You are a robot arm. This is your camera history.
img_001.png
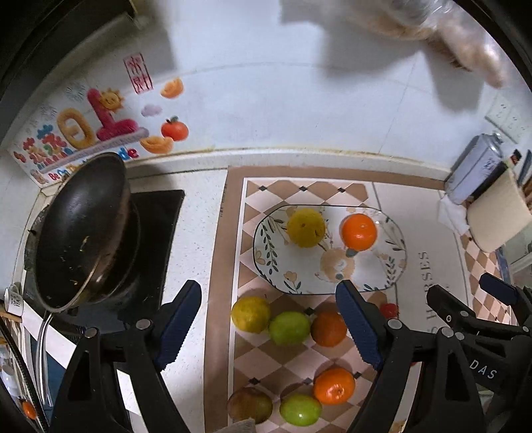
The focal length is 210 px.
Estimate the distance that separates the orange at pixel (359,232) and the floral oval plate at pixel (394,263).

4.0 inches.

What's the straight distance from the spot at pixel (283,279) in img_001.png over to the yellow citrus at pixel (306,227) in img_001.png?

3.6 inches.

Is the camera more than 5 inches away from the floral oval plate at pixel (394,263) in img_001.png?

Yes.

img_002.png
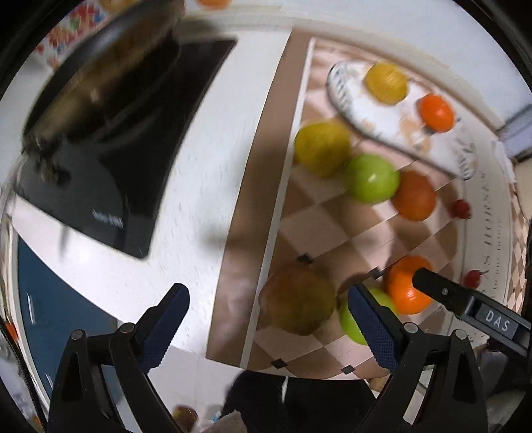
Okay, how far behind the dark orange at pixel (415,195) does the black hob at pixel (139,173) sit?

2.2 inches.

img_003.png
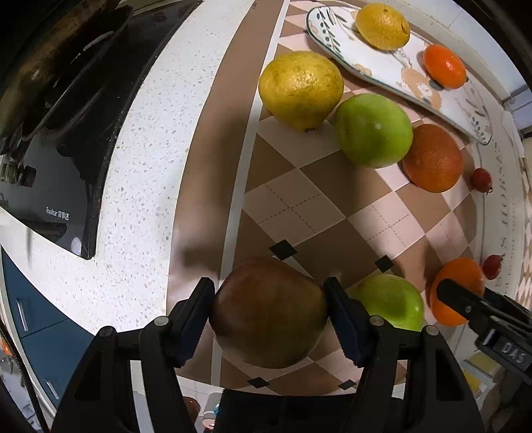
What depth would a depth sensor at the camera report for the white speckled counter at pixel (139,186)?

5.8 inches.

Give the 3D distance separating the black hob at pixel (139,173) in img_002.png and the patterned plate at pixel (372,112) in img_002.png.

12.5 inches.

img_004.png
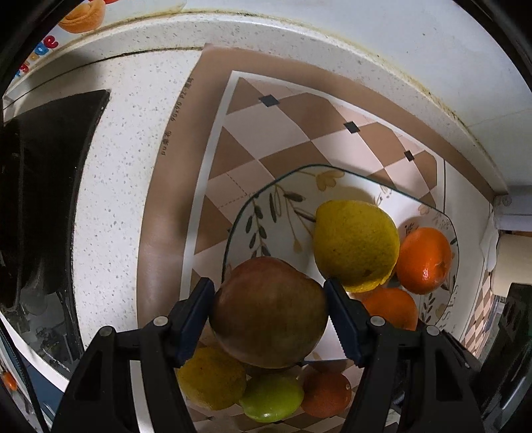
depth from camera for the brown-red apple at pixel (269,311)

3.3 inches.

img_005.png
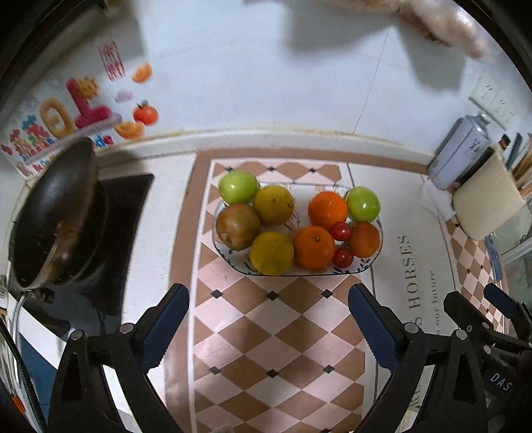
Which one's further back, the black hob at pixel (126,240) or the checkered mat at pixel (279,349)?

The black hob.

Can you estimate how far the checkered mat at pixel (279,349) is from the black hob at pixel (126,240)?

13.0 inches.

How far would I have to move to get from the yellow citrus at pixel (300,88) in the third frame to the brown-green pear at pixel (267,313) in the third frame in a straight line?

4.7 inches.

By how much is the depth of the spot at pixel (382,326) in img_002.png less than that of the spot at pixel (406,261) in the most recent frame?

9.7 inches.

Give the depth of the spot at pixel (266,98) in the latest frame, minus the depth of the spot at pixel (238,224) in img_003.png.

7.2 inches.

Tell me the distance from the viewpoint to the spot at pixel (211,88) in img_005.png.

11.8 inches.

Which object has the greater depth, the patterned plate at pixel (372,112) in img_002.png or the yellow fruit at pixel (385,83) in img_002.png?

The patterned plate.

